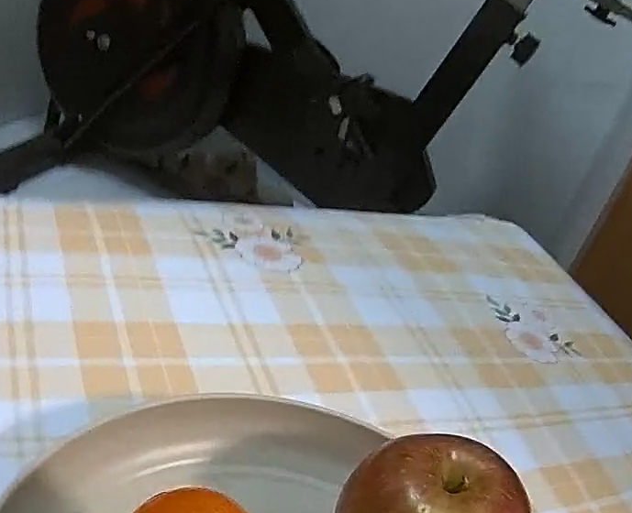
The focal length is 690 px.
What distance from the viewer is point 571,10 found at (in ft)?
3.822

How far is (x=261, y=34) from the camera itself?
3.883 ft

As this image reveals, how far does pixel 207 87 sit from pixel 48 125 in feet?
1.524

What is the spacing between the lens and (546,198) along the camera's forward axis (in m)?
1.323

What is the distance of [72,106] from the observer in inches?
52.57

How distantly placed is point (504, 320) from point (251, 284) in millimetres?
167

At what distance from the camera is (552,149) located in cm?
127.9

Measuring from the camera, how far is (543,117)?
4.137 feet

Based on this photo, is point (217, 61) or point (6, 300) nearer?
point (6, 300)

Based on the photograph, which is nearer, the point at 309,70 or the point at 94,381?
the point at 94,381

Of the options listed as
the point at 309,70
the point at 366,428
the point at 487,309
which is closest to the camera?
the point at 366,428

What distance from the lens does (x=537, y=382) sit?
0.377 m

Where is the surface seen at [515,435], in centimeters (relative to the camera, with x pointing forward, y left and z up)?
(32.9, -10.3, -8.6)

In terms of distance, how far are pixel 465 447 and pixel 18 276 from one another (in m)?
0.217

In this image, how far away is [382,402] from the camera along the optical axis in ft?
1.033

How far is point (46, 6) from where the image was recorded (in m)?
1.263

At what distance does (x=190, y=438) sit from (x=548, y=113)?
46.73 inches

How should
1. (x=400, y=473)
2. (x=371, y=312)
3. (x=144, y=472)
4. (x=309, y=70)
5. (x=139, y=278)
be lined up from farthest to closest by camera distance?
(x=309, y=70) > (x=371, y=312) > (x=139, y=278) > (x=144, y=472) > (x=400, y=473)

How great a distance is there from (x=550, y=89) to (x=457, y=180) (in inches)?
10.76

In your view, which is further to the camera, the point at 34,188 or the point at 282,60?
the point at 34,188

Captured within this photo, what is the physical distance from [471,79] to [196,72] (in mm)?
485

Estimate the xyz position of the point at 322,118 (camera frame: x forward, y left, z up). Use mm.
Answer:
(1138, -15, 231)

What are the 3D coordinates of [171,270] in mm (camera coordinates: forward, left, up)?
(349, 74, -7)
